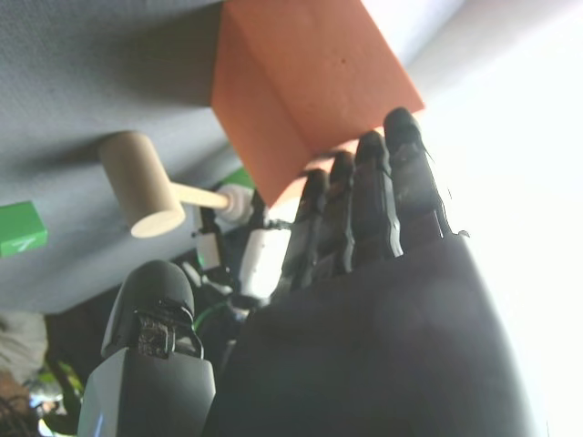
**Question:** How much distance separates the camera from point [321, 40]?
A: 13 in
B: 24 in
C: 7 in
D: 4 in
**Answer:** C

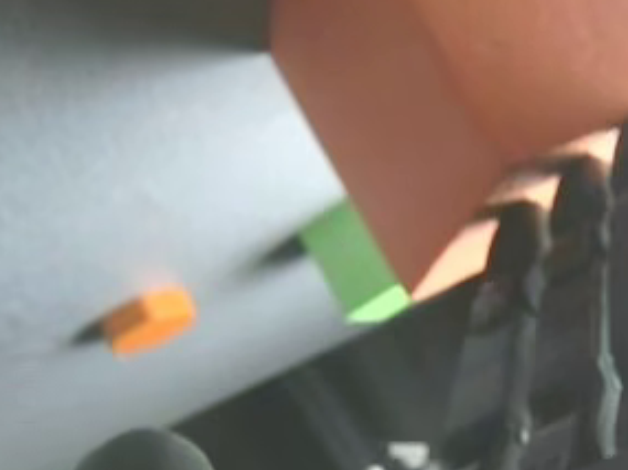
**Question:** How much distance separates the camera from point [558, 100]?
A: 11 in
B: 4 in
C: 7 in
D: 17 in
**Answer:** C

